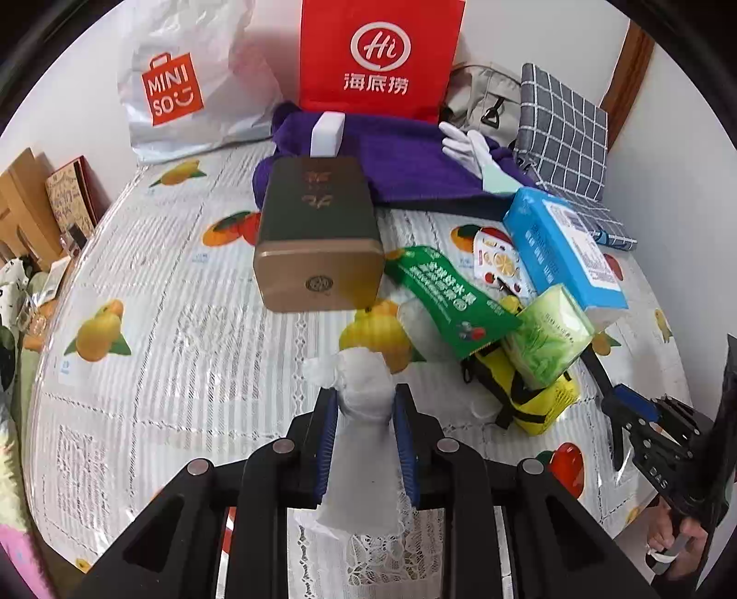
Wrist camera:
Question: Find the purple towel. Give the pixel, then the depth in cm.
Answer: [406, 161], 33 cm

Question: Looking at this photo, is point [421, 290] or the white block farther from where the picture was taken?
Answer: white block

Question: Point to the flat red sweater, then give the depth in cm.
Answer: Not in frame.

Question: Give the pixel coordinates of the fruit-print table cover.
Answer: [184, 323]

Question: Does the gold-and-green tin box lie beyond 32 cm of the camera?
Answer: No.

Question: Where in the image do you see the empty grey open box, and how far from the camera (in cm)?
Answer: Empty grey open box not visible.

